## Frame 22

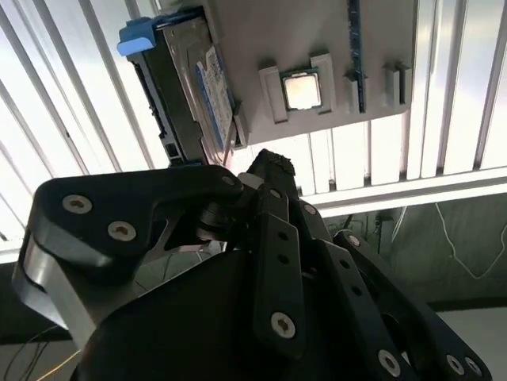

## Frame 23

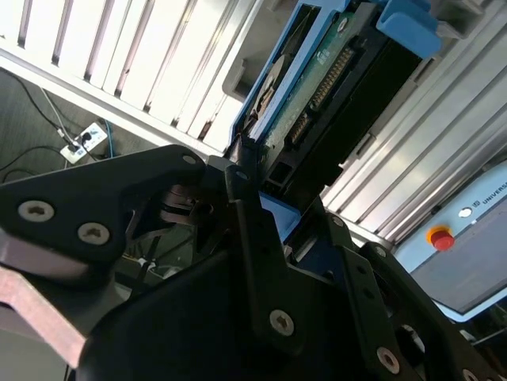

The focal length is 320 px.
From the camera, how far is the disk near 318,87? 11.7cm
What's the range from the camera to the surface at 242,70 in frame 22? 29.2cm
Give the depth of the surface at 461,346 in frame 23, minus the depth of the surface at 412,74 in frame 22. -21.0cm
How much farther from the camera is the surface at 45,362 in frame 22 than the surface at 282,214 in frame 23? 178.9cm
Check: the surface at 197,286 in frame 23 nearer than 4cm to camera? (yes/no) no
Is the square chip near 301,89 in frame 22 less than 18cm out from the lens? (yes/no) no
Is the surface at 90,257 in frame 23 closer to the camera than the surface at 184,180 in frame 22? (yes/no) yes
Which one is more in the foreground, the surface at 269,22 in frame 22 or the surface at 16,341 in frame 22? the surface at 269,22 in frame 22
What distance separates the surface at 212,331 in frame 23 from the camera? 6.4cm
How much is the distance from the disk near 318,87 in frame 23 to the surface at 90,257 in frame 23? 9.4cm
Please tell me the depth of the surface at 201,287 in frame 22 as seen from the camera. 7.2cm
